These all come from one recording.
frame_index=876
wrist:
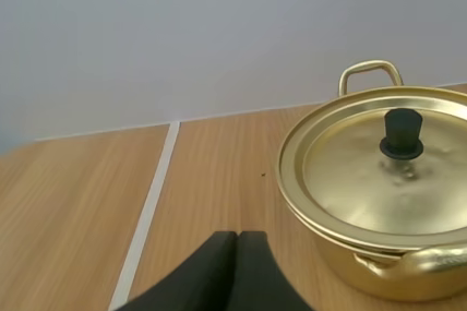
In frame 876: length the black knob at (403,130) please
Roughly 3.2 cm
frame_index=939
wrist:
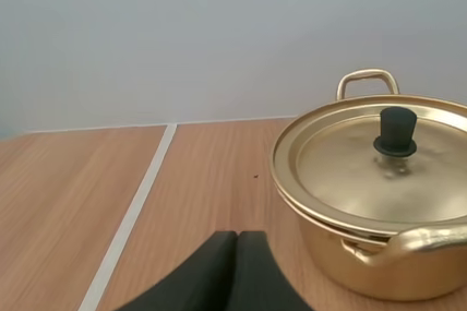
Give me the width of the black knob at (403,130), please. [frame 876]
Roughly 2.1 cm
